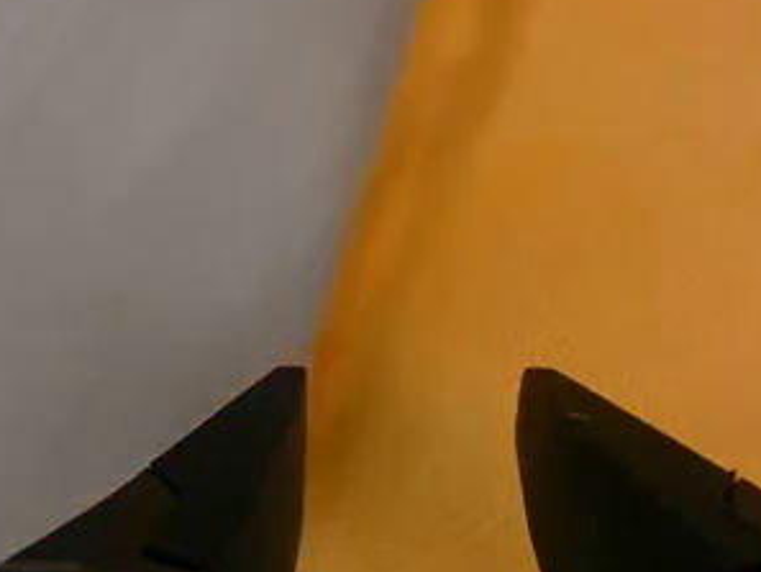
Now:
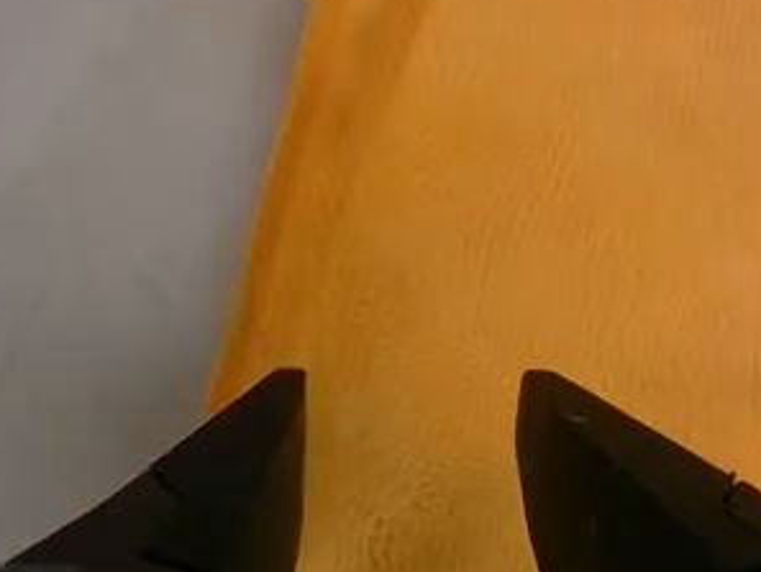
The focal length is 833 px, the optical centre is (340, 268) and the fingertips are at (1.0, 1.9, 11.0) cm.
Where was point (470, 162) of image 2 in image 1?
[549, 193]
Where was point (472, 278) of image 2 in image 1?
[544, 301]
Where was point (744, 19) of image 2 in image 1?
out of view
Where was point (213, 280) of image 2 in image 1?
[306, 294]
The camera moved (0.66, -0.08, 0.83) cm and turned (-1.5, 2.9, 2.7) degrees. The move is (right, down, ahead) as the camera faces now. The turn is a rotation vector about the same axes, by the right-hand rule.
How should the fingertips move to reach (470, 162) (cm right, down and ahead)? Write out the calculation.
Match in image 1: (549, 193)
Lens distortion: small
Without the rotation = (549, 193) rotated by (1.5, -2.9, -2.7) degrees = (501, 163)
Parallax in x = 501 − 470 = 31 px
Pixels from centre = 501 − 340 = 161 px
Depth = (focal length × move right − pixels from centre × move ahead) ÷ parallax = (833 × 0.66 − 161 × 0.83) ÷ 31 = (549.78 − 133.63) ÷ 31 = 416.15 ÷ 31 = 13.4 cm
Right of the camera = (x − centre x) × depth ÷ focal length = (470 − 340) × 13.4 ÷ 833 = 2.1 cm
Down from the camera = (y − centre y) × depth ÷ focal length = (162 − 268) × 13.4 ÷ 833 = -1.7 cm
Offset = (right, down, depth) − fingertips = (2.1, -1.7, 13.4) − (1.0, 1.9, 11.0) = (1.1, -3.6, 2.4) cm
Between the fingers? no
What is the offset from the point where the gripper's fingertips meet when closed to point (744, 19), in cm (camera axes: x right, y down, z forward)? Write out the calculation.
Match in image 1: out of view, so can't triangulate
Depth by eye ≈ 15.0 cm
Right of the camera = (x − centre x) × depth ÷ focal length = (744 − 340) × 15.0 ÷ 833 = 7.3 cm
Down from the camera = (y − centre y) × depth ÷ focal length = (19 − 268) × 15.0 ÷ 833 = -4.5 cm
Offset = (right, down, depth) − fingertips = (7.3, -4.5, 15.0) − (1.0, 1.9, 11.0) = (6.3, -6.4, 4.0) cm
Between the fingers? no
